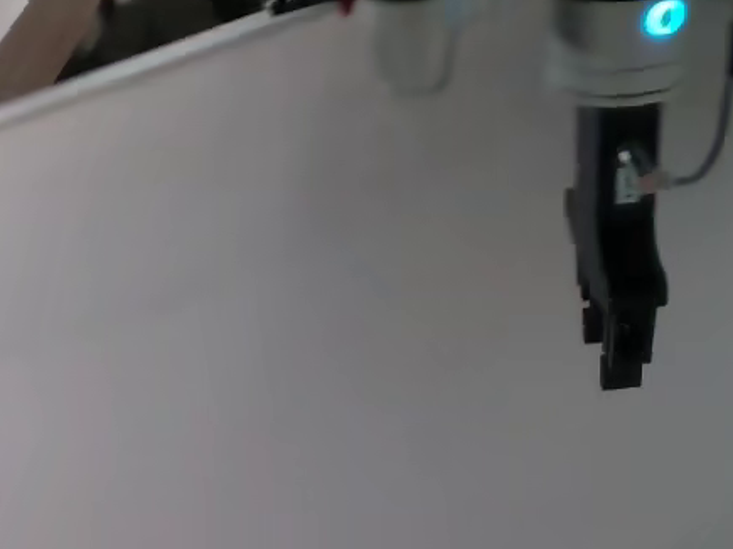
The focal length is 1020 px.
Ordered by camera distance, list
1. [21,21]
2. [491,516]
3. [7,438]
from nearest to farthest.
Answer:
[491,516], [7,438], [21,21]

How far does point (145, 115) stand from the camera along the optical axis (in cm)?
141.9

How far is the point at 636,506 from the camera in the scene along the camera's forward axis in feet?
2.322

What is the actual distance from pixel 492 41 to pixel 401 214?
300 millimetres

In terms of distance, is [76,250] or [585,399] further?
[76,250]

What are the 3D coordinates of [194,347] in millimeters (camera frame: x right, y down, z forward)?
(-170, 73, 1020)

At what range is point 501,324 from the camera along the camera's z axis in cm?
88.2

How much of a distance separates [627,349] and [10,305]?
78.1 cm

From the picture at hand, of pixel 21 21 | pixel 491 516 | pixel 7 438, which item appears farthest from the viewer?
pixel 21 21

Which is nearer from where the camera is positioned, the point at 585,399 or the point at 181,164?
the point at 585,399

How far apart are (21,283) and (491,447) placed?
677 mm

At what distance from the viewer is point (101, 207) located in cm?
128.3

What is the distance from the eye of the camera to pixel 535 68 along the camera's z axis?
1143 millimetres

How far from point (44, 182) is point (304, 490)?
733 millimetres

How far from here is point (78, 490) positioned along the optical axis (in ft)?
3.082

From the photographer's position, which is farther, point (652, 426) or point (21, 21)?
point (21, 21)

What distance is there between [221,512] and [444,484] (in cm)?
19.5

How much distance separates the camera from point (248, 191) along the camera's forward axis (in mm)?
1185

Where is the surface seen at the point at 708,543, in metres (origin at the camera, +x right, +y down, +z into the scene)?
(0.223, 0.175, 0.669)

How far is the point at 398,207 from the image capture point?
1057mm

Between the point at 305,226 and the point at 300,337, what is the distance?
16.8 centimetres

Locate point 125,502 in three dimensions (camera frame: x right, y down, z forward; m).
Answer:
(-0.210, 0.200, 0.906)

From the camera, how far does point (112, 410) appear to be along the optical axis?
100.1 centimetres
